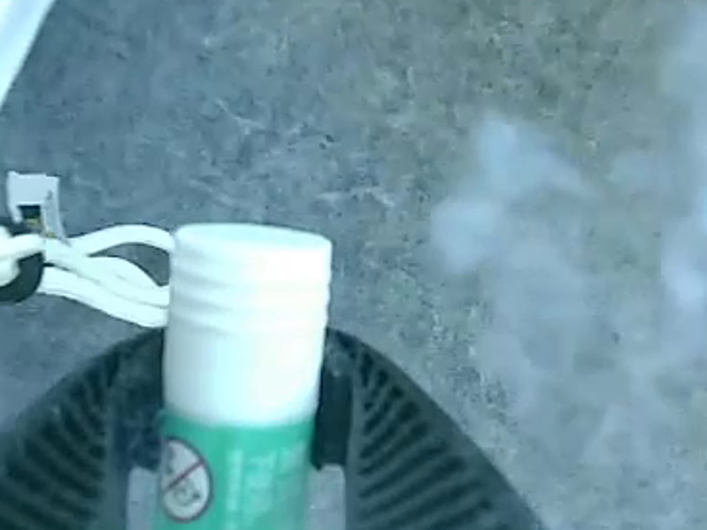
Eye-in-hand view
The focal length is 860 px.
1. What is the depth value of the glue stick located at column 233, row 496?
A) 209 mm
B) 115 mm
B
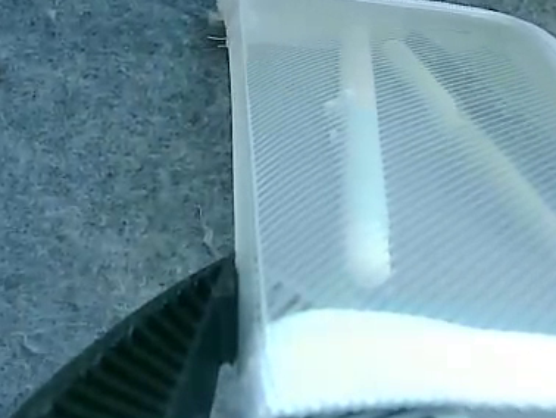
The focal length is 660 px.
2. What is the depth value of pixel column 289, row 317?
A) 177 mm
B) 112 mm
B
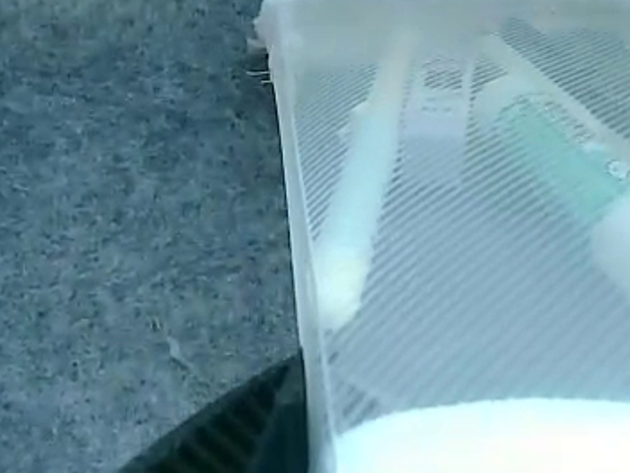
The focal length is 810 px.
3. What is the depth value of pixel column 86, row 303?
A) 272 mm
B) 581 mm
A
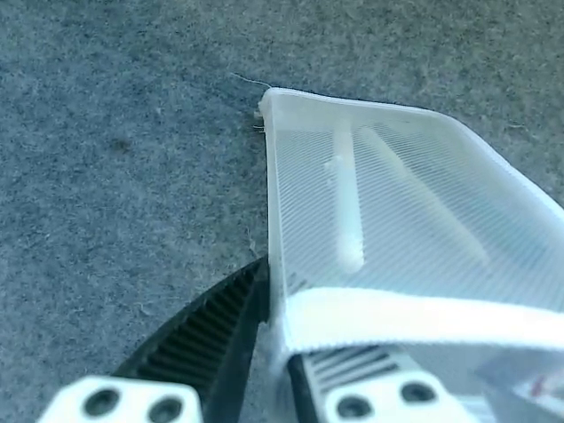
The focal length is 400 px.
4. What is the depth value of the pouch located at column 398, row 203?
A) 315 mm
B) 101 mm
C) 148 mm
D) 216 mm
D
